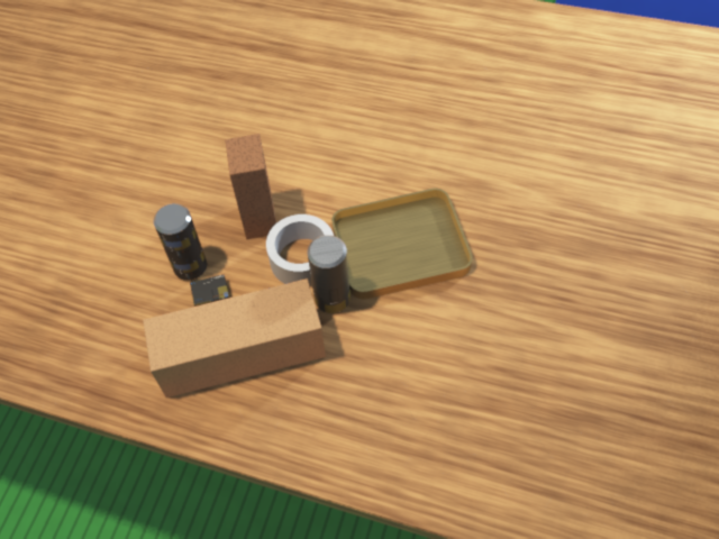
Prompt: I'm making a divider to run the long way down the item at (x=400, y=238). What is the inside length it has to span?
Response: approx. 18.0 cm

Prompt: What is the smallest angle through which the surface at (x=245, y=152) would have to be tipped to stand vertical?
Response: approx. 90 degrees

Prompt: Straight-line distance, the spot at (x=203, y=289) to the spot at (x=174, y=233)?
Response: approx. 11.6 cm

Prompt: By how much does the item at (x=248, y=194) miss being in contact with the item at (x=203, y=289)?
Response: approx. 7.8 cm

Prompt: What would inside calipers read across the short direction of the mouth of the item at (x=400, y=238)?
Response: approx. 14.7 cm

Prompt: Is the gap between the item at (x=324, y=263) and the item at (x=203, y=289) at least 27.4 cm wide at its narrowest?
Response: no

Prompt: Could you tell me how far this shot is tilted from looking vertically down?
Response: approx. 32 degrees

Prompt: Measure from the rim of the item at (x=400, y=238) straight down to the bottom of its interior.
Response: approx. 1.9 cm

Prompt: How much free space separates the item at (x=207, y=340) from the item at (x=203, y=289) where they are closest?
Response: approx. 4.4 cm

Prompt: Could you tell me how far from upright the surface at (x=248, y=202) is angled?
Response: approx. 0 degrees

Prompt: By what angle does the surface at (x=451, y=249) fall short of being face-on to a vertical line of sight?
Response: approx. 0 degrees

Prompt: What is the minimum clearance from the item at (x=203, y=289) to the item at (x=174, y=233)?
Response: approx. 1.2 cm

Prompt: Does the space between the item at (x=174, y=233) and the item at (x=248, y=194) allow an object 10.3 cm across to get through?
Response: no

